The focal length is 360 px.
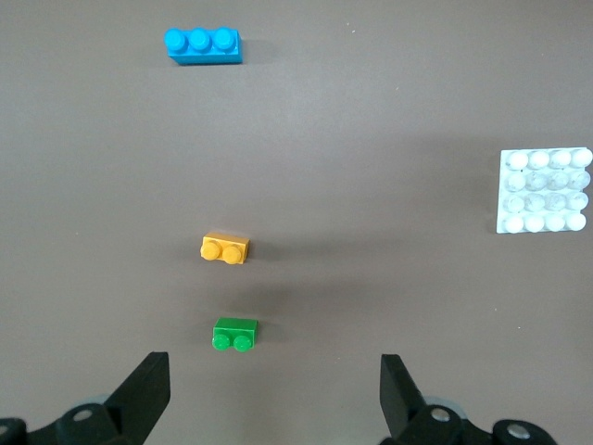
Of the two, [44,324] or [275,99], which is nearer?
[275,99]

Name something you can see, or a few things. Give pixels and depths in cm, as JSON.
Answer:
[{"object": "green brick", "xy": [235, 334], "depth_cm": 54.6}, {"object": "yellow block", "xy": [225, 248], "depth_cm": 51.4}, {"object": "blue three-stud brick", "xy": [203, 45], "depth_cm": 46.6}]

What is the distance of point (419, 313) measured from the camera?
0.584 metres

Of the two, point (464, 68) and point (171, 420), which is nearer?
point (464, 68)

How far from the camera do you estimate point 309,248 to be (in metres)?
0.564

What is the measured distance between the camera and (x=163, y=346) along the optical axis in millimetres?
593

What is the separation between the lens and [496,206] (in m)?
0.555

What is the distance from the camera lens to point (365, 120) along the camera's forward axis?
530 millimetres

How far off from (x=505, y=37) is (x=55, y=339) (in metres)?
0.842

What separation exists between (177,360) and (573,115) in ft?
2.390

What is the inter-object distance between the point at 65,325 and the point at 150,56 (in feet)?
1.475

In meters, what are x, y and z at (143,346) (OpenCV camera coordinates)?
(-0.260, 0.199, 0.593)

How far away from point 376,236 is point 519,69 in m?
0.319

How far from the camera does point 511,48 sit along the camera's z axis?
0.512 metres

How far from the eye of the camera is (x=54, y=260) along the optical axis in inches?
22.31

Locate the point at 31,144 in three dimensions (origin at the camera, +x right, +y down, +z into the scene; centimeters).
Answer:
(-40.2, -12.4, 53.4)

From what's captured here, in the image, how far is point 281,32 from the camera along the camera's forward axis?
1.665 ft

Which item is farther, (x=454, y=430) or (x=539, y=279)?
(x=539, y=279)
